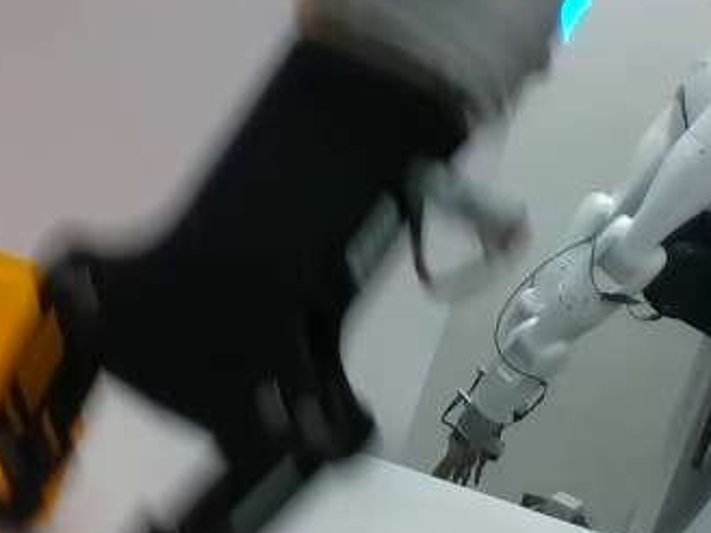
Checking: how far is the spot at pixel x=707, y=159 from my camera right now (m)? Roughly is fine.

1.86 metres

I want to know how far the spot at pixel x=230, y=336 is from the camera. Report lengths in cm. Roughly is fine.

34 centimetres

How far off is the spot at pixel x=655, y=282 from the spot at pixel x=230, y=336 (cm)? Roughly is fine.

172 centimetres

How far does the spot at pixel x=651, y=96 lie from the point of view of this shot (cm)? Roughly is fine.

274 centimetres

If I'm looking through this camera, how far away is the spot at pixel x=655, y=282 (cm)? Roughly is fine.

199 centimetres

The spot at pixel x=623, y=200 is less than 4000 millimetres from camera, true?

Yes

